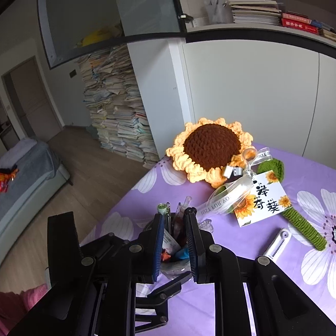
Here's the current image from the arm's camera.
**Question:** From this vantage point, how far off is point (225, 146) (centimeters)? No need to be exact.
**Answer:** 31cm

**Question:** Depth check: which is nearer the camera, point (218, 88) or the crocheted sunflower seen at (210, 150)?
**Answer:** The crocheted sunflower seen at (210, 150)

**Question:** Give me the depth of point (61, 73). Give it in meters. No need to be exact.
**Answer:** 1.81m

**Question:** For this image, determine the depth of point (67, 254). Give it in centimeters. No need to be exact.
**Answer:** 8cm

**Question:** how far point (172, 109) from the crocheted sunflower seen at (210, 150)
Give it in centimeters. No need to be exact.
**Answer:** 43cm

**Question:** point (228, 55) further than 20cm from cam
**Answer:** Yes

